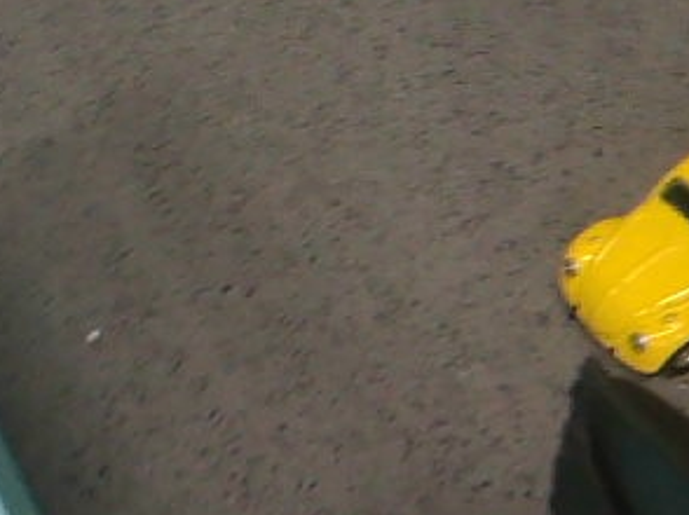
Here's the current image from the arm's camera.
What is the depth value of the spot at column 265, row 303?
15.2 inches.

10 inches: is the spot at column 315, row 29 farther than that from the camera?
Yes.

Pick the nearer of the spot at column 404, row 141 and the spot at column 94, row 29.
The spot at column 404, row 141.

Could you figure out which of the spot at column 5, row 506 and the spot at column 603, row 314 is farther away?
The spot at column 603, row 314.

